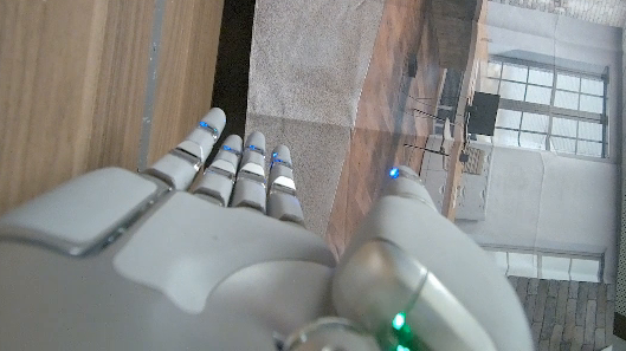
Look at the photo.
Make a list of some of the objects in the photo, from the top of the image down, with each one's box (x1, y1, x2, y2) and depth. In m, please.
1. white object: [440, 118, 454, 152], 0.505 m
2. white object: [488, 251, 509, 275], 0.522 m
3. white object: [508, 252, 538, 278], 0.527 m
4. white object: [541, 255, 570, 280], 0.535 m
5. white object: [570, 259, 600, 282], 0.543 m

